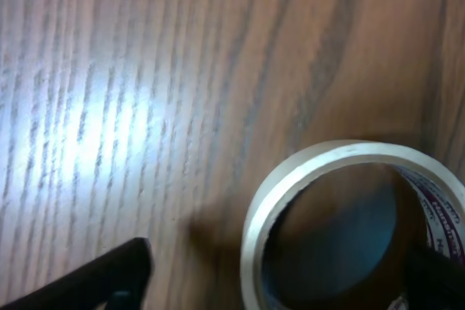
Determine the left-right offset of the white tape roll at (454, 223) from the fingertips.
(1) 7.1 cm to the left (2) 7.1 cm to the right
Answer: 2
Advance the TCP 3.2 cm along its approach direction: would it remain short of the white tape roll at (454, 223)?
(1) No (2) Yes
Answer: 1
